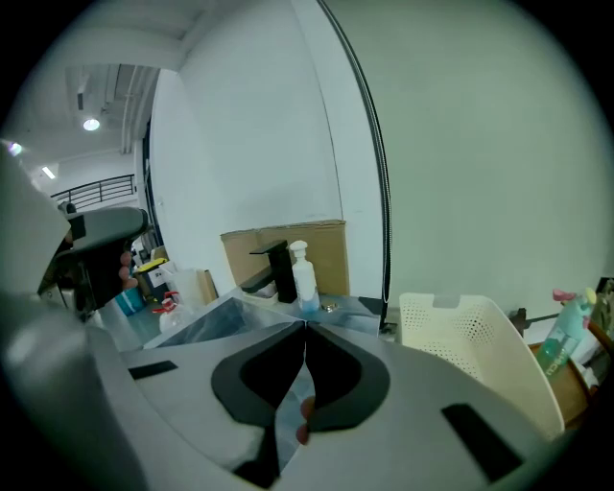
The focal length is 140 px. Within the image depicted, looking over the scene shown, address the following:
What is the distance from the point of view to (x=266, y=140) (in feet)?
1.35

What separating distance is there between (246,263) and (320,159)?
501 mm

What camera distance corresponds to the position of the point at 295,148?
378 millimetres

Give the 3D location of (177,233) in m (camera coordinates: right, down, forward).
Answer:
(-1.239, -0.136, 1.098)

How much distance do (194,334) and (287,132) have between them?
0.67 meters

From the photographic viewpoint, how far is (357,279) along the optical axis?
0.38 metres

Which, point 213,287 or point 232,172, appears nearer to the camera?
point 232,172

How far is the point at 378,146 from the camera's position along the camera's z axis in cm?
27.0

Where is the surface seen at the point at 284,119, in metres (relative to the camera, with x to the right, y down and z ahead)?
(-0.072, -0.402, 0.362)

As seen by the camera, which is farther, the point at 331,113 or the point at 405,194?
the point at 405,194

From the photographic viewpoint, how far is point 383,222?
31.8cm

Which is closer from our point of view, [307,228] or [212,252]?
[307,228]

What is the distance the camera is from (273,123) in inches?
14.98

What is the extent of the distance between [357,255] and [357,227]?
0.07m

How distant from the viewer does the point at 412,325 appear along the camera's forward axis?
0.981 ft

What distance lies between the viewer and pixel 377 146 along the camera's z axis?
0.890 feet

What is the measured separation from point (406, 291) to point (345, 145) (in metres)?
0.51
